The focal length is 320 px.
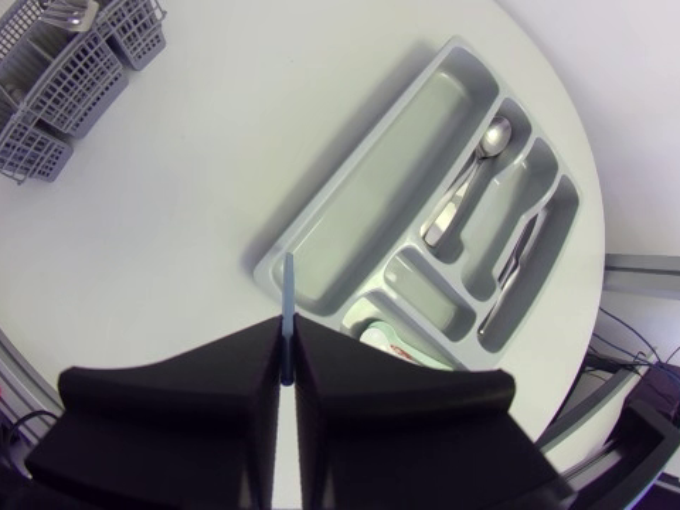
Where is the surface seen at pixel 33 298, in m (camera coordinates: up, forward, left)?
(-0.057, 0.240, 0.344)

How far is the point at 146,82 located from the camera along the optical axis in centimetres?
26.7

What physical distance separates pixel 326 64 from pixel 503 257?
1.002 ft

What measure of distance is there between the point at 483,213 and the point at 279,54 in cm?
29.2

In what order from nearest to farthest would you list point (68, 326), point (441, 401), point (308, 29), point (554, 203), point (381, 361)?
point (441, 401)
point (381, 361)
point (68, 326)
point (308, 29)
point (554, 203)

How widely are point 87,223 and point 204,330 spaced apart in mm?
172

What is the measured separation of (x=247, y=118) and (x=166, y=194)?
0.374 ft

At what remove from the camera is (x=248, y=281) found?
1.008ft

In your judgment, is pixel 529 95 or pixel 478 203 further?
pixel 529 95

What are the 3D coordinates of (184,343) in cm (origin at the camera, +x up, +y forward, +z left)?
(-9.3, 29.3, 15.5)

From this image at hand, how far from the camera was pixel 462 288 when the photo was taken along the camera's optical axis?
1.044 feet

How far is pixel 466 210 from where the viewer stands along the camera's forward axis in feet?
1.162

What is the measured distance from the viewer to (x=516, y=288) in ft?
1.248

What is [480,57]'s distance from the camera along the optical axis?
12.03 inches

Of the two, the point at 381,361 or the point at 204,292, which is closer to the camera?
the point at 381,361

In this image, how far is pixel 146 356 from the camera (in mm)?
282

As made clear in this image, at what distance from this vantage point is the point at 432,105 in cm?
35.1

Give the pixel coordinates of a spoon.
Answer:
(462,183)
